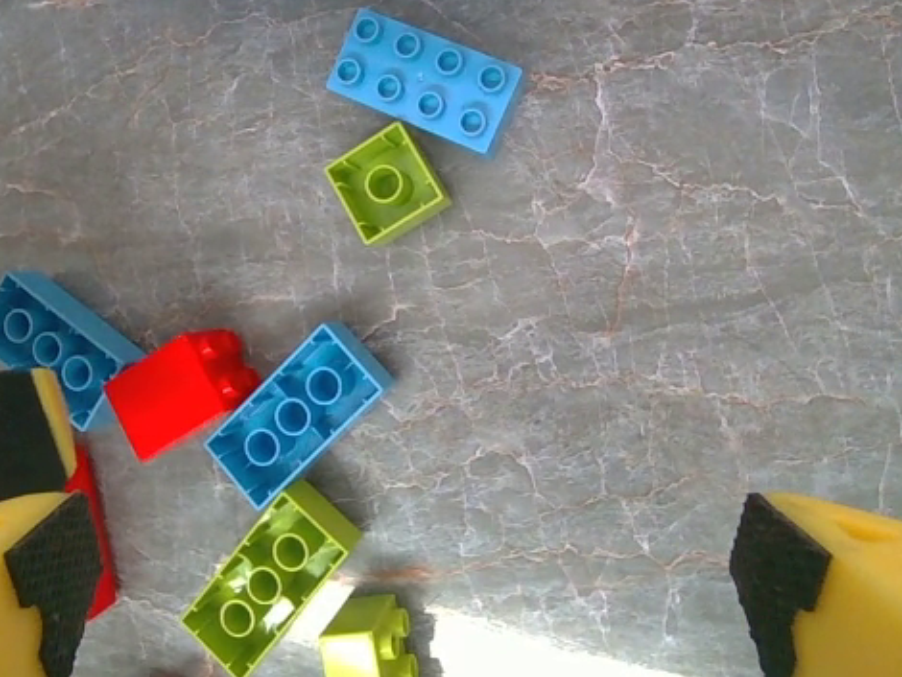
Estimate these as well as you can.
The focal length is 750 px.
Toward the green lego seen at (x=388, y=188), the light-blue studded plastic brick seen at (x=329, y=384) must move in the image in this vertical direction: up.
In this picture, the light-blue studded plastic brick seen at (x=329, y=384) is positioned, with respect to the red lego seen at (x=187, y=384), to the right.
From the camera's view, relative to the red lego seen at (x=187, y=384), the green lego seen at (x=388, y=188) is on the right.
